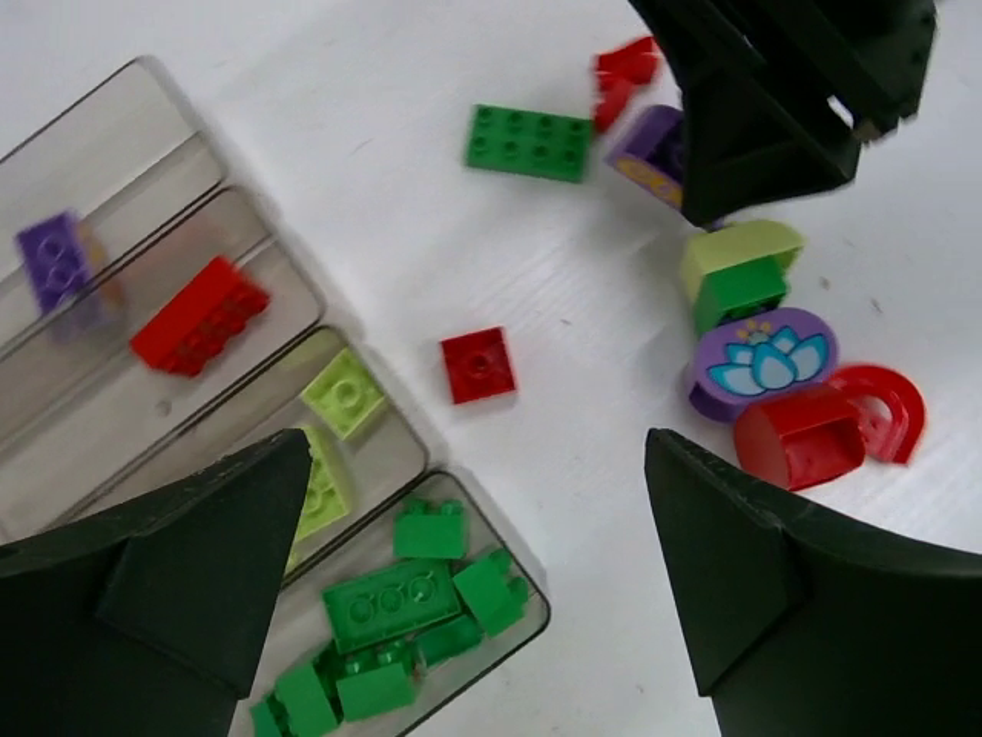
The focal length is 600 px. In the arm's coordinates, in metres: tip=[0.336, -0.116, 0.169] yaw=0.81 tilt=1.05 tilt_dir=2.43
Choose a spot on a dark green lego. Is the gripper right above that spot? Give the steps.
Dark green lego: at (516, 142)
Spot straight below the gripper: (511, 456)
Error right in the image ≈ 0.005 m
Error up in the image ≈ 0.159 m
Image right, in the arm's axes = (cos(yaw), sin(yaw)) = (cos(0.81), sin(0.81)) = (0.689, 0.724)
Image up, in the arm's axes = (-sin(yaw), cos(yaw)) = (-0.724, 0.689)
Move = error right × image right + error up × image up = 0.005 × (0.689, 0.724) + 0.159 × (-0.724, 0.689) = (-0.112, 0.113) m
Goal = tip + move = (0.336, -0.116) + (-0.112, 0.113) = (0.224, -0.003) m
Length of the move = √((-0.112)² + 0.113²) = 0.159 m
Lined up (within 0.02 m)? 0.159 ≥ 0.02, so no
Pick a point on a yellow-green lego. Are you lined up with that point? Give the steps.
Yellow-green lego: at (738, 244)
Spot straight below the gripper: (511, 456)
Error right in the image ≈ 0.104 m
Error up in the image ≈ 0.091 m
Image right, in the arm's axes = (cos(yaw), sin(yaw)) = (cos(0.81), sin(0.81)) = (0.689, 0.724)
Image up, in the arm's axes = (-sin(yaw), cos(yaw)) = (-0.724, 0.689)
Move = error right × image right + error up × image up = 0.104 × (0.689, 0.724) + 0.091 × (-0.724, 0.689) = (0.006, 0.138) m
Goal = tip + move = (0.336, -0.116) + (0.006, 0.138) = (0.342, 0.022) m
Length of the move = √(0.006² + 0.138²) = 0.138 m
Lined up (within 0.02 m)? 0.138 ≥ 0.02, so no
